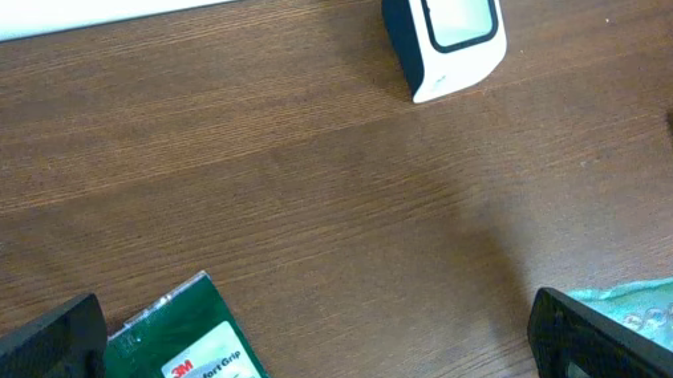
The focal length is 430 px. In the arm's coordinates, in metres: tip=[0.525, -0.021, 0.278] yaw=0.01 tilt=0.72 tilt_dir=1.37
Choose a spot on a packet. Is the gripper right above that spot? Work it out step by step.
Packet: pixel (178, 354)
Going straight down, the gripper lands at: (256, 279)
Offset right in the picture ~ -0.060 m
Offset up in the picture ~ -0.058 m
Picture right, in the arm's axes = (cos(yaw), sin(yaw)) = (cos(0.01), sin(0.01)) = (1.000, 0.010)
Picture up, in the arm's axes = (-sin(yaw), cos(yaw)) = (-0.010, 1.000)
Move = offset right * picture right + offset up * picture up = -0.060 * (1.000, 0.010) + (-0.058) * (-0.010, 1.000) = (-0.059, -0.059) m
Goal = tip + move = (0.525, -0.021) + (-0.059, -0.059) = (0.466, -0.080) m
Length of the move = sqrt((-0.059)**2 + (-0.059)**2) = 0.083 m
Lined up (within 0.02 m)? 0.083 >= 0.02, so no
